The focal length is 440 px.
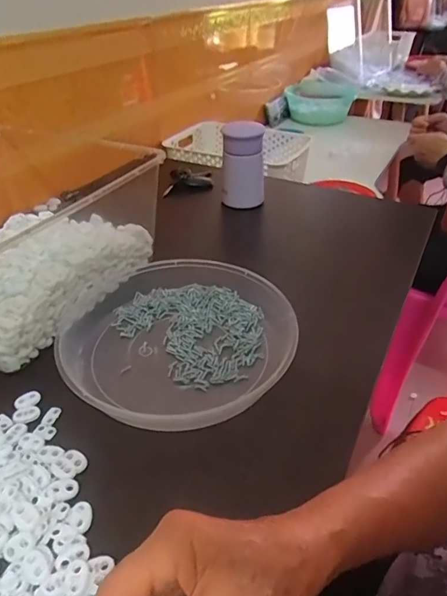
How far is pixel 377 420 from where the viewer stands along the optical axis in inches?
48.78

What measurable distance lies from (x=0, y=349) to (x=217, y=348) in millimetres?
210

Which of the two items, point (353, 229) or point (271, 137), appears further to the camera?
point (271, 137)

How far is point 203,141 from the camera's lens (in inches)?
45.67

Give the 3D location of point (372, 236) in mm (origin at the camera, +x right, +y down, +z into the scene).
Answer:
(268, -110, 794)

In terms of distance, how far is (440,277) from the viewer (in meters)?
1.403

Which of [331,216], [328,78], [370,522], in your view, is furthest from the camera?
[328,78]

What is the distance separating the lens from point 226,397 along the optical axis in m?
0.420

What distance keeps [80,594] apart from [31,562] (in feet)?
0.133

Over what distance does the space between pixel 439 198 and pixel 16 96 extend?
1.121 m

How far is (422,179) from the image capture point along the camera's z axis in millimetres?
1918

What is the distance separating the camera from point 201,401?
42.0 cm

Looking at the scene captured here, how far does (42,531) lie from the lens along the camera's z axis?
310 mm

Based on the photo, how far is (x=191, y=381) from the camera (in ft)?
1.413

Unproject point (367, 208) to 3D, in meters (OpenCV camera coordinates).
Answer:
(0.253, -0.157, 0.774)

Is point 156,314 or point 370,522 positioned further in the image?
point 156,314

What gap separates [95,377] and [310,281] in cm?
50.9

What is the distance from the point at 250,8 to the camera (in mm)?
1320

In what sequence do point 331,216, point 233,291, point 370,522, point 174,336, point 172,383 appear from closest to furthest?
point 370,522
point 172,383
point 174,336
point 233,291
point 331,216

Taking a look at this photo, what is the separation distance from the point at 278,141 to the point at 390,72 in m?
1.361

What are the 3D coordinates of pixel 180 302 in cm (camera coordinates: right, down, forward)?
(-5.1, 0.6, 52.9)

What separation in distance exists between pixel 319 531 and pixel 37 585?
18.8cm

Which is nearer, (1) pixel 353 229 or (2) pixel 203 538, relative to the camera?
(2) pixel 203 538
